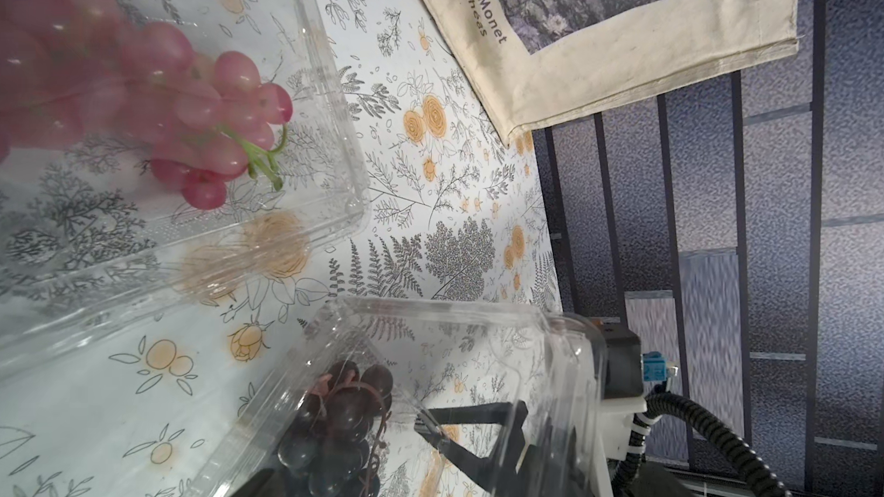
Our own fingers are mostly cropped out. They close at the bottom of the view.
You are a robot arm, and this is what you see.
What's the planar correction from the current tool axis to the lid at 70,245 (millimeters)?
155 millimeters left, then 32 millimeters up
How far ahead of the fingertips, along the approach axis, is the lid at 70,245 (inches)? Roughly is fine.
approx. 3 inches
